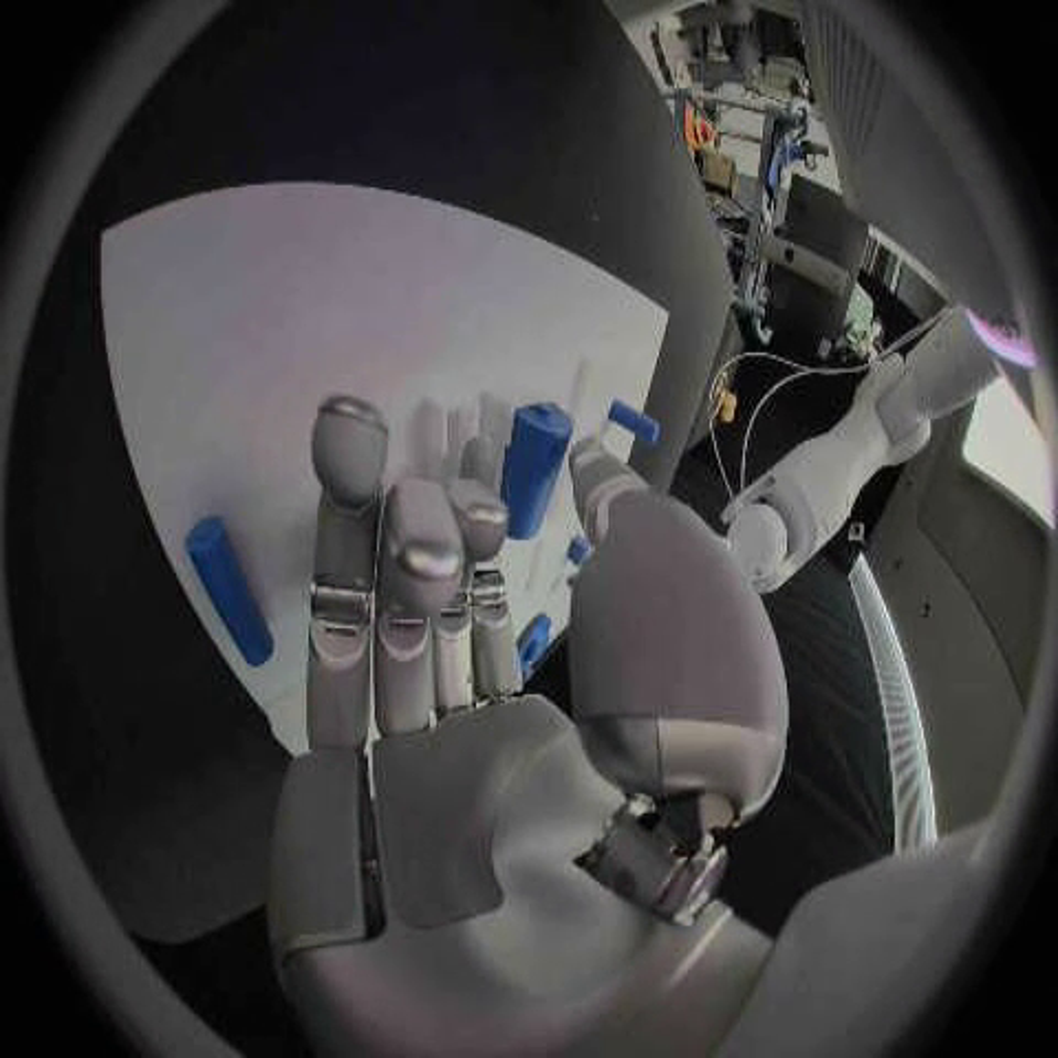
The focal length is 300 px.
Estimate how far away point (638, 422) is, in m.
0.220
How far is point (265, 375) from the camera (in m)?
0.069
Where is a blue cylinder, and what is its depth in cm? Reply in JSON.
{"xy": [541, 435], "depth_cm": 13.8}
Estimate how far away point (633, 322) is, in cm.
21.8
